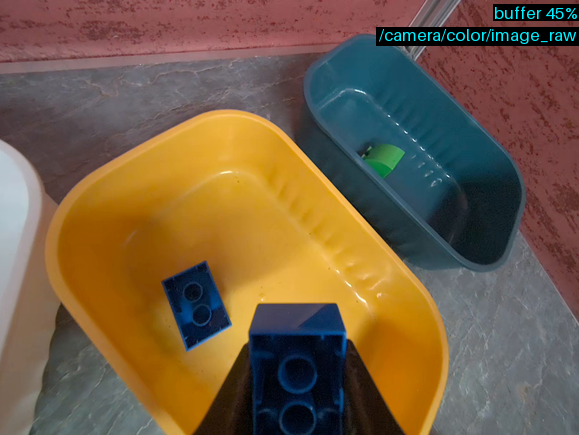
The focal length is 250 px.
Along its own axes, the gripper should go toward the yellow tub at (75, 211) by 12.1cm left and 2.9cm up.
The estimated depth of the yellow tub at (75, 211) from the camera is 13.6cm.
